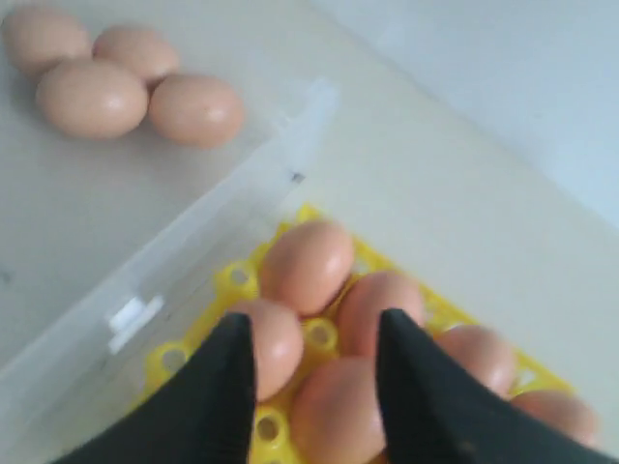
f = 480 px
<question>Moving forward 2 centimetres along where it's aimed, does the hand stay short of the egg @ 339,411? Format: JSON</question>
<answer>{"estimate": true}</answer>
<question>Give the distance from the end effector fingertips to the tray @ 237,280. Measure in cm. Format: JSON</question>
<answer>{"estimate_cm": 11.6}</answer>
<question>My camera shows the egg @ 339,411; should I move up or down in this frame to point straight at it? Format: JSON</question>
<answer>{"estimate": "down"}</answer>
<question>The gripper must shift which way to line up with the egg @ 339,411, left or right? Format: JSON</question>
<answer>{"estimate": "right"}</answer>
